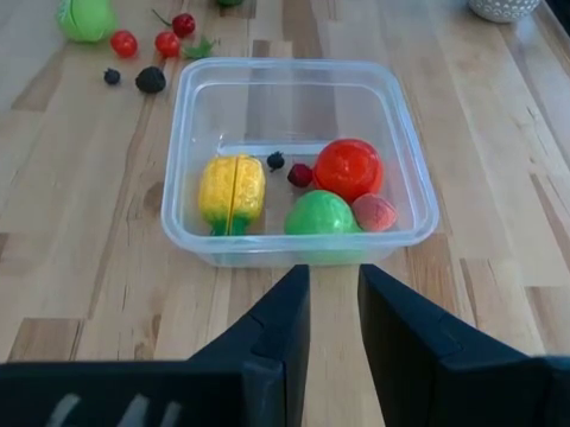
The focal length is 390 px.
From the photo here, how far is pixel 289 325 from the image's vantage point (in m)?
0.070

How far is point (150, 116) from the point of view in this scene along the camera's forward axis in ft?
1.131

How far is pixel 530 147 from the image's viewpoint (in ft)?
1.189

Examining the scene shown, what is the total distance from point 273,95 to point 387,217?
138 mm

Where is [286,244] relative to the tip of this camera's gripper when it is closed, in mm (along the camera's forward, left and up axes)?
(107, 14, 2)

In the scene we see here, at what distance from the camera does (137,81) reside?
0.356 m

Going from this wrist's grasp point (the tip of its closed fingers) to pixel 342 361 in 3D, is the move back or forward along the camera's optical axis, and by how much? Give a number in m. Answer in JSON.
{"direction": "forward", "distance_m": 0.136}

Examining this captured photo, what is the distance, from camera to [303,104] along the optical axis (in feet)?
1.083

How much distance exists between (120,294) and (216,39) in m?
0.290

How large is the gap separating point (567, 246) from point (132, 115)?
0.384 meters

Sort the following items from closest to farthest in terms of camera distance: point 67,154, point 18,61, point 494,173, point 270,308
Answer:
point 270,308, point 67,154, point 494,173, point 18,61

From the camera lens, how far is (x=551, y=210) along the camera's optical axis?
1.060 ft

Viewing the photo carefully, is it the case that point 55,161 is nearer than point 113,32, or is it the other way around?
point 55,161

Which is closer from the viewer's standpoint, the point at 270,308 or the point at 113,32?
the point at 270,308

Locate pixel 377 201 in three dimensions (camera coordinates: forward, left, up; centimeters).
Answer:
(27.4, -6.6, 0.9)

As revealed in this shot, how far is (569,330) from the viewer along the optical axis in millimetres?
266

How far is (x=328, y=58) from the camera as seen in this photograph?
415 millimetres

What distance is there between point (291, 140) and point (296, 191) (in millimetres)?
56

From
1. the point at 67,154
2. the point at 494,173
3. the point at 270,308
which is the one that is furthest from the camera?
the point at 494,173

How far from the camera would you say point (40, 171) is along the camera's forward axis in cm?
30.5

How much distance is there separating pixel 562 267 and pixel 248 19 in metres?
0.399

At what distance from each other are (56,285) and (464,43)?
0.483m

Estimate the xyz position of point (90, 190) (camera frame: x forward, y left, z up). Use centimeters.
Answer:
(29.9, 14.7, 1.8)

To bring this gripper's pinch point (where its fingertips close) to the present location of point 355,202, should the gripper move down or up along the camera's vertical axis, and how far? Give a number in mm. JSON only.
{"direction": "up", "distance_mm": 27}

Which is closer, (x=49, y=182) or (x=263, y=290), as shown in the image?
(x=263, y=290)

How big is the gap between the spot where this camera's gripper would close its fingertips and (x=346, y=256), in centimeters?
15.4

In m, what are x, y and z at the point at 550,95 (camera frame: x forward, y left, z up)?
(0.409, -0.292, 0.130)
